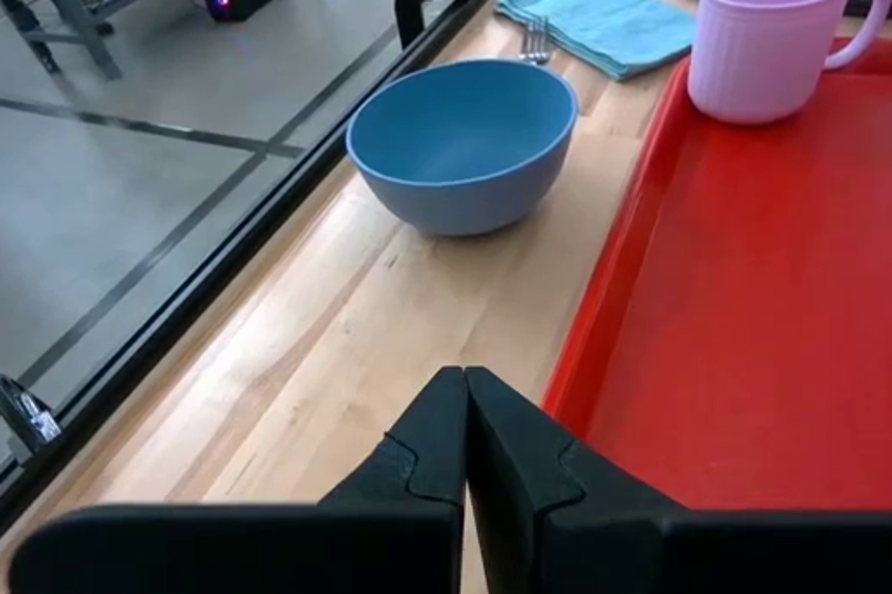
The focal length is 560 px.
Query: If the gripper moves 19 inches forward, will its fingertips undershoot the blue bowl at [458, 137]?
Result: No.
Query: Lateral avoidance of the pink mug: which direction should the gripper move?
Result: Left.
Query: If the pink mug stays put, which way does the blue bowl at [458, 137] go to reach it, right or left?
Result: Right.
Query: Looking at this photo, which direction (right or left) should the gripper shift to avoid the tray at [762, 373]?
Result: Left.
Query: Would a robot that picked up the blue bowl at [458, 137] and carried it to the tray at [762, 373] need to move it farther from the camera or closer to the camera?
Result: Closer.
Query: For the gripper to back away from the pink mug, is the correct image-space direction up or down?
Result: Down.
